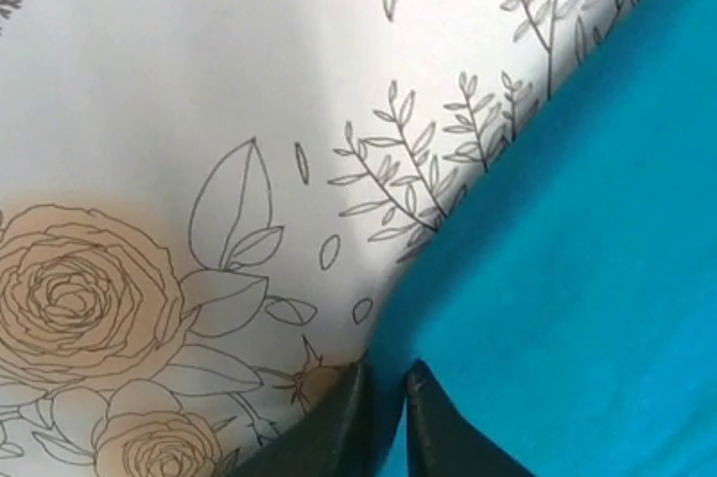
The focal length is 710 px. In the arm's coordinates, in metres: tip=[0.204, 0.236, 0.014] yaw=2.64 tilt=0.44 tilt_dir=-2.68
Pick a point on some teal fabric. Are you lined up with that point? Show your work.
Teal fabric: pixel (698, 289)
Going straight down, the gripper lands at: (383, 374)
Error right in the image: about 0.073 m
Error up in the image: about 0.011 m
Image right, in the arm's axes = (cos(yaw), sin(yaw)) = (cos(2.64), sin(2.64)) = (-0.877, 0.481)
Image up, in the arm's axes = (-sin(yaw), cos(yaw)) = (-0.481, -0.877)
Move = error right * image right + error up * image up = 0.073 * (-0.877, 0.481) + 0.011 * (-0.481, -0.877) = (-0.069, 0.025) m
Goal = tip + move = (0.204, 0.236) + (-0.069, 0.025) = (0.135, 0.261) m
Length of the move = sqrt((-0.069)^2 + 0.025^2) = 0.073 m
Lined up (within 0.02 m)? 0.073 >= 0.02, so no
